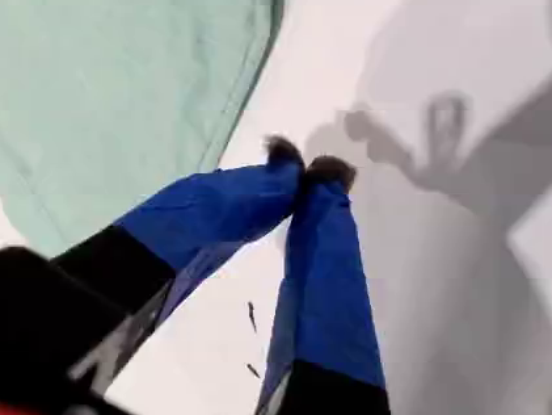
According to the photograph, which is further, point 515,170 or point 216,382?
point 216,382

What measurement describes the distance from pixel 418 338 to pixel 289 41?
9.5 cm

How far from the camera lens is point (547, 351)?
0.501 feet

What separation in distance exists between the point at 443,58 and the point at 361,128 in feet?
0.10

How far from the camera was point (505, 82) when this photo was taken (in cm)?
15.2

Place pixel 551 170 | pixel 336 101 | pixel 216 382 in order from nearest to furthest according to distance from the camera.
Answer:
pixel 551 170 → pixel 336 101 → pixel 216 382

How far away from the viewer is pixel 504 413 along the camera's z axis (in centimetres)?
16.1

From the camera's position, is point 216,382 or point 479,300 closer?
point 479,300

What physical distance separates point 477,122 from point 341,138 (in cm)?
4.1

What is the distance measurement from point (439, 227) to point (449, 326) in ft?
0.09

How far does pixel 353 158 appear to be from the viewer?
7.24 inches

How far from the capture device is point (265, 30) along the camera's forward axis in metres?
0.20

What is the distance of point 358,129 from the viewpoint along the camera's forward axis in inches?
7.15

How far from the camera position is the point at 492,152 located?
15.7cm

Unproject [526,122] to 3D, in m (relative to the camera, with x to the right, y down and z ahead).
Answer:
(0.059, -0.020, 0.150)

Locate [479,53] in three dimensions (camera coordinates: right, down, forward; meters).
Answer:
(0.049, -0.037, 0.156)

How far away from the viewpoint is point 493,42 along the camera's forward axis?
0.503 feet

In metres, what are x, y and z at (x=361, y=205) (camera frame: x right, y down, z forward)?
(0.025, -0.001, 0.184)

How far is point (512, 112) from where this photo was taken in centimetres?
15.2

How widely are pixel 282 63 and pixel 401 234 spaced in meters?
0.06

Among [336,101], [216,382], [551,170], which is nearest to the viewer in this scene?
[551,170]

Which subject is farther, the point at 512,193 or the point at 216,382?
the point at 216,382

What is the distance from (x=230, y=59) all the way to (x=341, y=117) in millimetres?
46
